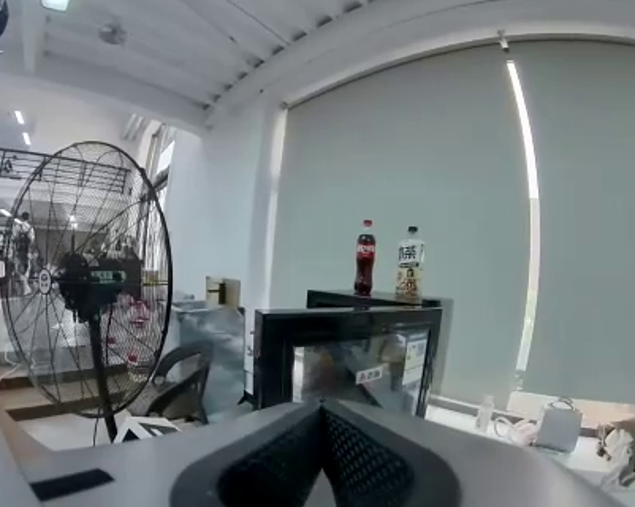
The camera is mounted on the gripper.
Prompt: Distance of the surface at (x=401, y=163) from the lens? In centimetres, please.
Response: 138.2

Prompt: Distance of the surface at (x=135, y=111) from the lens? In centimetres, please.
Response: 212.5

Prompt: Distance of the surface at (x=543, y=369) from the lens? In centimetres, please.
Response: 77.9

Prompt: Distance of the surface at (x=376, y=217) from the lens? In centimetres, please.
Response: 145.7

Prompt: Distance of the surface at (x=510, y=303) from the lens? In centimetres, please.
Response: 93.9

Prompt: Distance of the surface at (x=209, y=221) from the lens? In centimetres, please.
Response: 235.4

